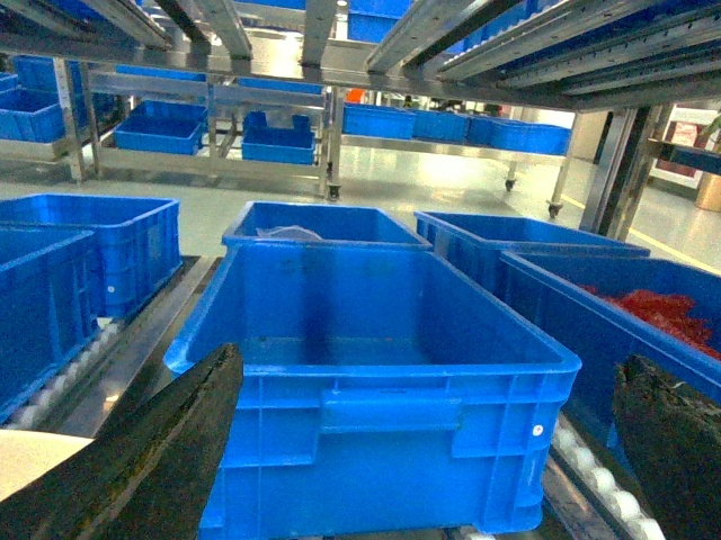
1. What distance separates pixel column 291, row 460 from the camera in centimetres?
33.1
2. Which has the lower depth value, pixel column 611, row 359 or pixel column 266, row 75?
pixel column 611, row 359
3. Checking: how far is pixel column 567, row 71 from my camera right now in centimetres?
83.6
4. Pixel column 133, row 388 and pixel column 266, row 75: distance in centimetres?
74.0
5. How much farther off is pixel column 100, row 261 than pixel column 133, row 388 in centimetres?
16.7
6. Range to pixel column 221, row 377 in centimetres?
8.9
